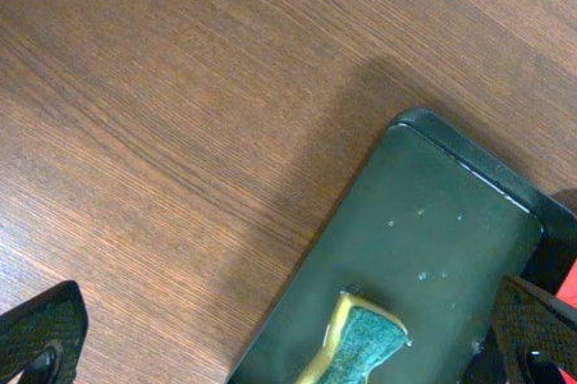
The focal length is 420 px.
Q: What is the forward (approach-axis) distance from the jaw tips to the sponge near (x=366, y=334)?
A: 6.0 in
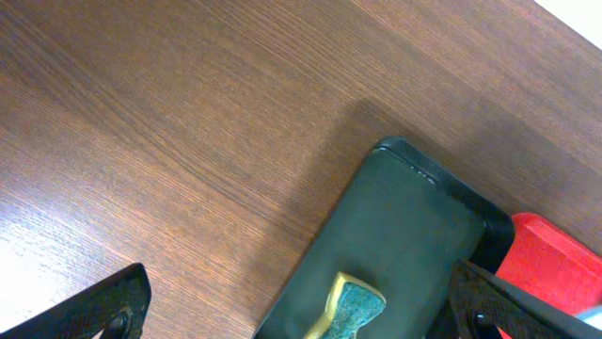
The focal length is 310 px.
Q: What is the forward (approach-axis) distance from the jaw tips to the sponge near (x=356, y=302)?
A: 6.0 in
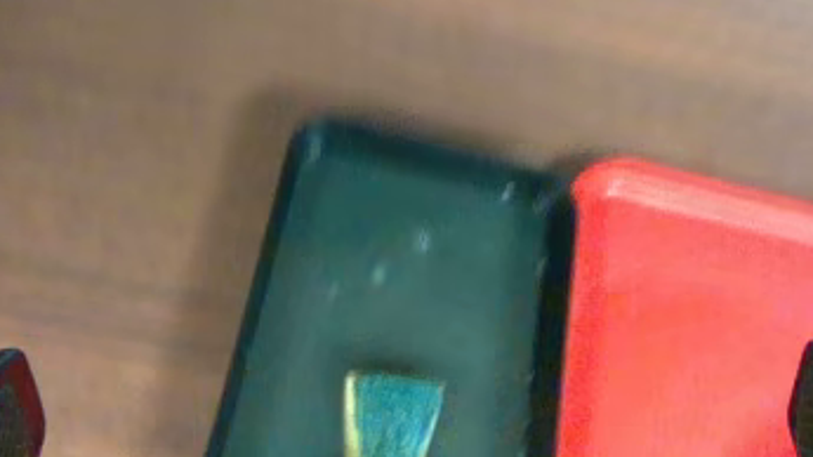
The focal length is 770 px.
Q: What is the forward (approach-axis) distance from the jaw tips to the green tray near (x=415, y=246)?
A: 13.3 in
